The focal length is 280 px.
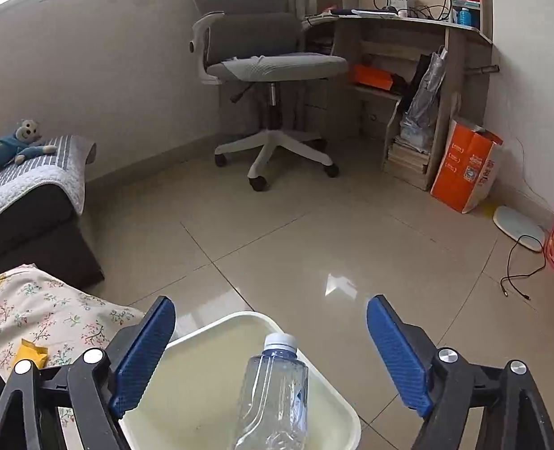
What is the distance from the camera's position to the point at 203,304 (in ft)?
2.170

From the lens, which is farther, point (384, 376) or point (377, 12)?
point (377, 12)

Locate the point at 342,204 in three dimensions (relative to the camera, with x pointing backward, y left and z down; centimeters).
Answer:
(-98.5, -23.9, -7.3)

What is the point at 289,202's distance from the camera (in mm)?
1008

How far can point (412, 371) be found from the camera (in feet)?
0.228

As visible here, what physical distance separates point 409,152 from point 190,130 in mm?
1049

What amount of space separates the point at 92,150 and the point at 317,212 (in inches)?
36.58

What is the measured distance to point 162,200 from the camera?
1063 millimetres

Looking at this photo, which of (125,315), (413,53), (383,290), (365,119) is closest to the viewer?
(125,315)

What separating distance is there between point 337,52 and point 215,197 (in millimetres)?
927

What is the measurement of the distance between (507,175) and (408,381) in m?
1.309

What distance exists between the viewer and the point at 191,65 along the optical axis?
112.4 centimetres

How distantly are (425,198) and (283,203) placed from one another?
1.913ft

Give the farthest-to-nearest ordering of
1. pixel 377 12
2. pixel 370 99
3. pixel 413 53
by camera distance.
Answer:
1. pixel 370 99
2. pixel 413 53
3. pixel 377 12

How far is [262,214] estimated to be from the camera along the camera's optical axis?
0.957 m

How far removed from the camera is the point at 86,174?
1062 mm

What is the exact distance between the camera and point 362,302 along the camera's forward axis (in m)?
0.650

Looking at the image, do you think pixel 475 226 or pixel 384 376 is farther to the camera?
pixel 475 226

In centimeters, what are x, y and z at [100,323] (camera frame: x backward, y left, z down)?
(-33.5, 26.4, 14.7)

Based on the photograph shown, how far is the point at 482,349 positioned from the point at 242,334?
1.939 ft

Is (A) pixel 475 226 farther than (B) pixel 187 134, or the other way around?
(B) pixel 187 134

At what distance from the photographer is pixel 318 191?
1.064 metres

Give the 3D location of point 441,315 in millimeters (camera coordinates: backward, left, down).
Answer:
(-587, -419, 229)
